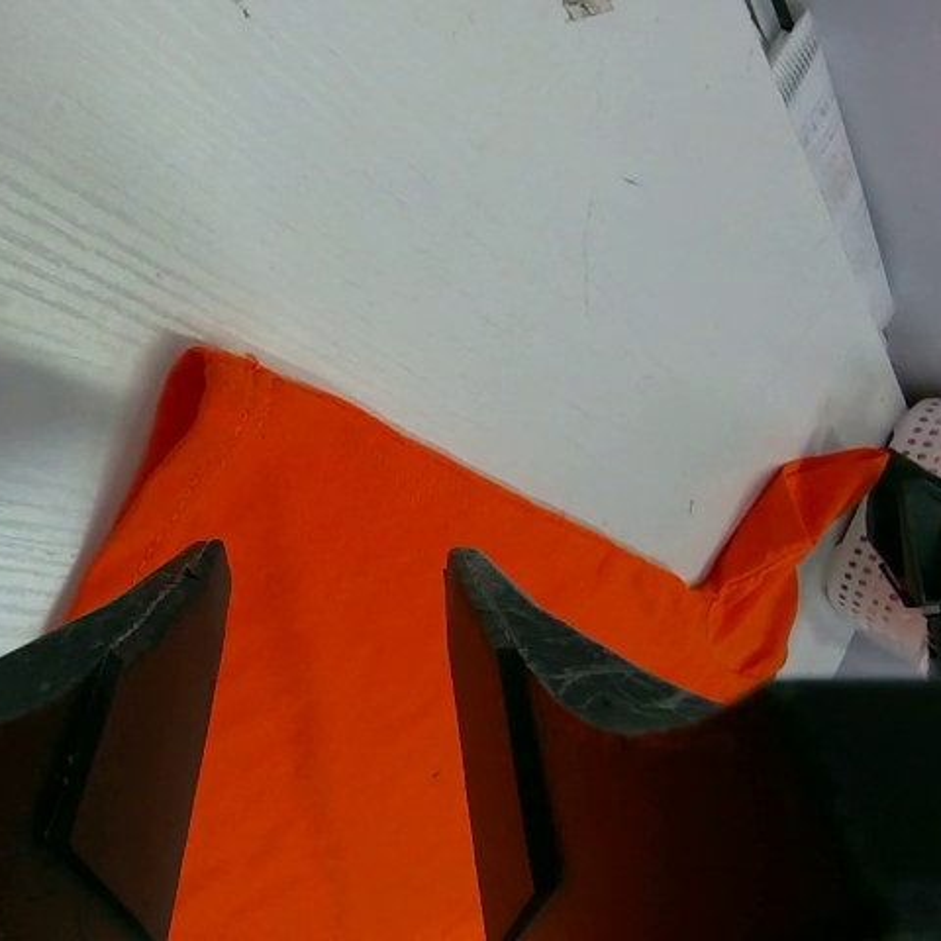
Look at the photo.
**Question:** The gripper tips — how far from the orange-red fabric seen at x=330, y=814? Don't use digits.
**Answer:** sixteen centimetres

